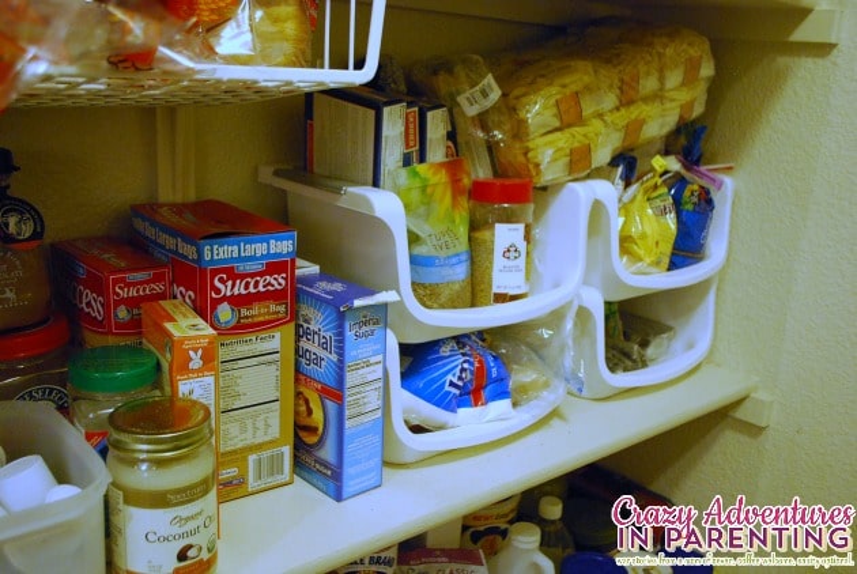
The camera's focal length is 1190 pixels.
### What distance is the spot at pixel column 286, row 468 from the camera at in cm? A rough figure will do. Answer in JSON.
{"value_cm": 105}

### depth of the blue sugar box located at column 339, row 385
Use cm. A rough figure will do. Answer in JSON.
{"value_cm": 101}

### Estimate depth: the white plastic stacking bin located at column 384, row 264. Use cm. A rough figure will do. Answer in JSON.
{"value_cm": 107}

### How far into the scene is the spice jar located at column 501, row 240, counting from the camera in cm? A rough figure will do. Answer in JSON.
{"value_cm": 113}

### distance from camera to the spot at pixel column 452, row 245 in cm? A rough figure will do. Answer in JSON.
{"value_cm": 111}

### The spice jar located at column 501, row 240 and the spot at pixel column 452, row 245: distance in cm? A rough figure will do. Answer in JSON.
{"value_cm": 5}

### how far is the white plastic stacking bin located at column 384, row 264 from the spot at pixel column 373, row 246 in real life
Use cm. A rough figure will do. Answer in JSON.
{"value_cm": 2}

### depth from camera for the spot at pixel column 373, row 246
Use cm. A rough figure will do. Answer in JSON.
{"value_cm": 108}

